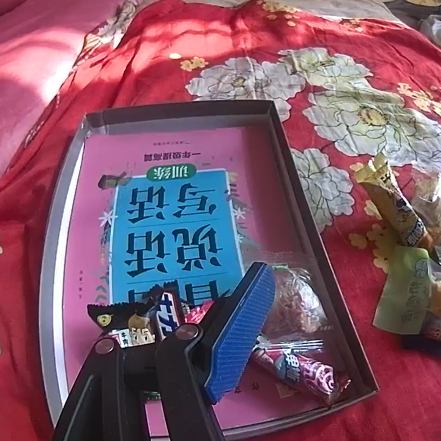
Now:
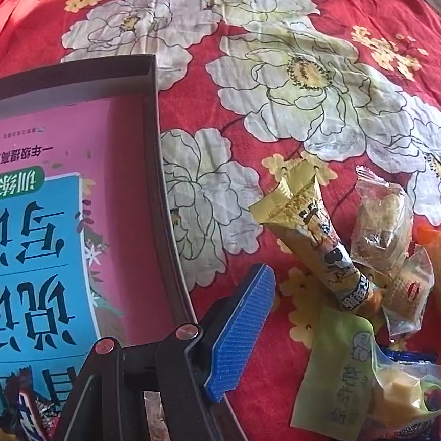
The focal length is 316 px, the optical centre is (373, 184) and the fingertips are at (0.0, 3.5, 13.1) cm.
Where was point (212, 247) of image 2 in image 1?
[322, 212]
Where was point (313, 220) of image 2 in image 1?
[388, 181]
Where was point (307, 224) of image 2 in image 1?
[385, 183]
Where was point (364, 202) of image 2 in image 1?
[417, 183]
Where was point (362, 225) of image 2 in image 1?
[417, 194]
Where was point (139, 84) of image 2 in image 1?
[262, 119]
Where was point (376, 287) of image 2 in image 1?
[428, 232]
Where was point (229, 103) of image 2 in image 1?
[323, 134]
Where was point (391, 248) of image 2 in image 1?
[436, 202]
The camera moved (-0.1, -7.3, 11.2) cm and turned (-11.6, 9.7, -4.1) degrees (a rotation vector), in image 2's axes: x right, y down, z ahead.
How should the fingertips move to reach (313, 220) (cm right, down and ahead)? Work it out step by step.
In image 1: (388, 181)
Lens distortion: small
Corrected for the turn = (388, 181) rotated by (11.6, -9.7, 4.1) degrees = (336, 115)
Disparity in y = 115 − 220 = -105 px
Pixels from centre = 115 − 184 = -69 px
Depth = (focal length × move down − pixels from centre × move ahead) / disparity = (316 × (-7.3) − (-69) × 11.2) / (-105) = (-2306.8 − (-772.8)) / (-105) = -1534 / (-105) = 14.6 cm
Right of the camera = (x − centre x) × depth / focal length = (313 − 373) × 14.6 / 316 = -2.8 cm
Down from the camera = (y − centre y) × depth / focal length = (220 − 184) × 14.6 / 316 = 1.7 cm
Offset = (right, down, depth) − fingertips = (-2.8, 1.7, 14.6) − (0.0, 3.5, 13.1) = (-2.8, -1.8, 1.5) cm
Between the fingers? no
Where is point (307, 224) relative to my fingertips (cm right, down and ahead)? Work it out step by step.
In image 1: (385, 183)
Lens distortion: small
Corrected for the turn = (385, 183) rotated by (11.6, -9.7, 4.1) degrees = (333, 117)
Disparity in y = 117 − 224 = -107 px
Pixels from centre = 117 − 184 = -67 px
Depth = (focal length × move down − pixels from centre × move ahead) / disparity = (316 × (-7.3) − (-67) × 11.2) / (-107) = (-2306.8 − (-750.4)) / (-107) = -1556.4 / (-107) = 14.5 cm
Right of the camera = (x − centre x) × depth / focal length = (307 − 373) × 14.5 / 316 = -3.0 cm
Down from the camera = (y − centre y) × depth / focal length = (224 − 184) × 14.5 / 316 = 1.8 cm
Offset = (right, down, depth) − fingertips = (-3.0, 1.8, 14.5) − (0.0, 3.5, 13.1) = (-3.0, -1.7, 1.4) cm
Between the fingers? no
